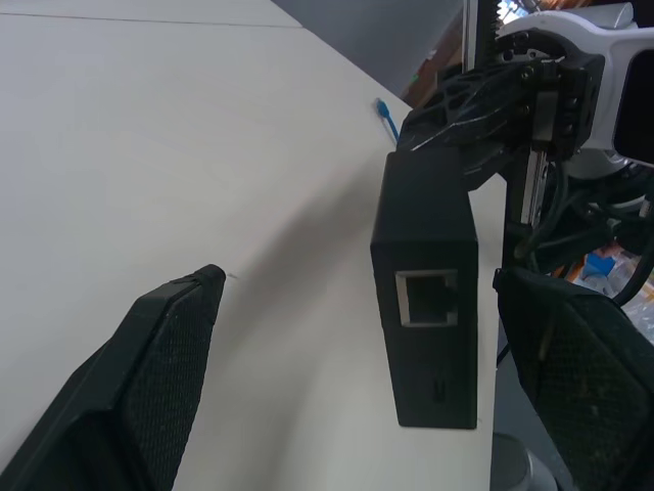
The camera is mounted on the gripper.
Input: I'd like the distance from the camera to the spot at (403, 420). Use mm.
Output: About 92 millimetres from the camera.
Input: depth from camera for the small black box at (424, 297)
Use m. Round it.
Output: I'd estimate 0.08 metres.
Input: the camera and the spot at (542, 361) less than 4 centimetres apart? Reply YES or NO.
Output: NO.
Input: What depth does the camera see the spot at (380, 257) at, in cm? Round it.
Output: Roughly 7 centimetres from the viewpoint.
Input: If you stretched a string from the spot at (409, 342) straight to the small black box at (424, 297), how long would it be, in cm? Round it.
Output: ~1 centimetre
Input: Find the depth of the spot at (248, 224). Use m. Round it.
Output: I'd say 0.24 metres.
